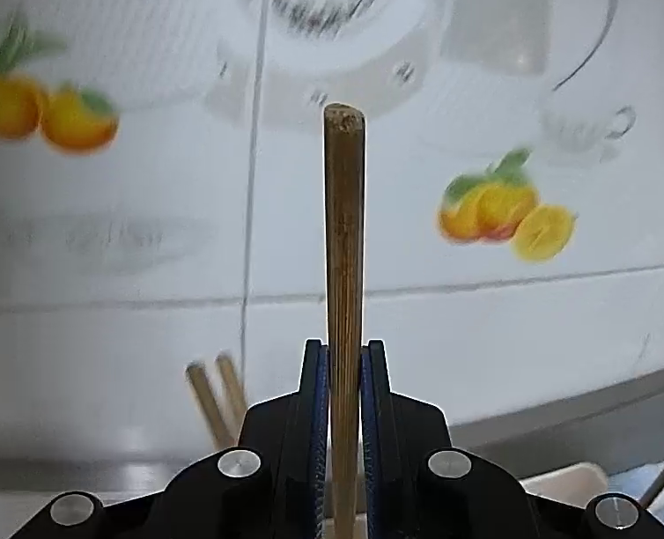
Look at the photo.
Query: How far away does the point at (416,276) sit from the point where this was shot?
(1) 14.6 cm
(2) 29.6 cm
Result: (2)
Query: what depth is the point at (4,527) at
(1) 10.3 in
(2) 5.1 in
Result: (1)
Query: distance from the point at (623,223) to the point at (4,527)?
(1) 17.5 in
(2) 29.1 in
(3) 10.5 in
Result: (1)
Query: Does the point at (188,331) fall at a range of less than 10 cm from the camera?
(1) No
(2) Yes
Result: (1)
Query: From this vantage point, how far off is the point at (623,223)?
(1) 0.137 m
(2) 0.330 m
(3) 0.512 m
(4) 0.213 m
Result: (2)
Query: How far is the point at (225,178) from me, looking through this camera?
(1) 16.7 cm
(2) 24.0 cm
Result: (2)
